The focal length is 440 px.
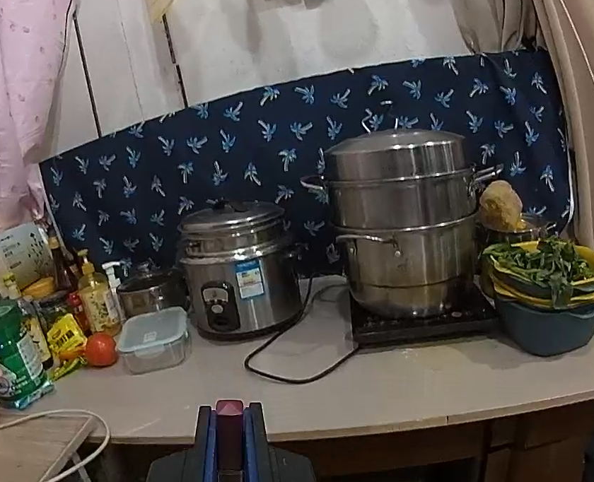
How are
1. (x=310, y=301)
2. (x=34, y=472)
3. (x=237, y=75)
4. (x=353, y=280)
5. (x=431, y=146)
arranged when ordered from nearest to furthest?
1. (x=34, y=472)
2. (x=431, y=146)
3. (x=353, y=280)
4. (x=310, y=301)
5. (x=237, y=75)

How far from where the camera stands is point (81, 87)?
117.3 centimetres

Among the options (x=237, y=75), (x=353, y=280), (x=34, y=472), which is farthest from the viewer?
(x=237, y=75)

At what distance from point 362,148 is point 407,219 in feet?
0.464

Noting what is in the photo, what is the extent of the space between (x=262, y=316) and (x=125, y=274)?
20.12 inches

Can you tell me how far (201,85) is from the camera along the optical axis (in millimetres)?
1162

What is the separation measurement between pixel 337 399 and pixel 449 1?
43.09 inches

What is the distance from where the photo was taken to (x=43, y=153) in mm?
1154

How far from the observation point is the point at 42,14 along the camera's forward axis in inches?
39.46

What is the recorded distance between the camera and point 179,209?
3.774ft

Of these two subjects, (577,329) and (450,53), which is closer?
(577,329)

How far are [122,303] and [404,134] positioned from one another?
79.3 centimetres

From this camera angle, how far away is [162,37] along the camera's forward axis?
1132 millimetres

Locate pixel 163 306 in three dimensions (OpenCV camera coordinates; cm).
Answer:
(-32.9, 15.9, 104.3)

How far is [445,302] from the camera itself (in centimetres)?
77.8

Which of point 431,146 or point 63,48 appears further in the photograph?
point 63,48

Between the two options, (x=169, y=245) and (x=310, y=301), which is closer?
(x=310, y=301)

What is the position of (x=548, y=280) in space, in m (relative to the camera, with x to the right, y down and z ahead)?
(0.390, 0.044, 0.595)

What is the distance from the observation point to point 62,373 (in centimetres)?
83.4

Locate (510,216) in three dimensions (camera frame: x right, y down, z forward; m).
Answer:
(0.437, -0.064, 0.825)

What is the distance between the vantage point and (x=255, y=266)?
0.866 m

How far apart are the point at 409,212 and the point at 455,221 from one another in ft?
0.288

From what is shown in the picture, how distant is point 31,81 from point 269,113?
0.677m
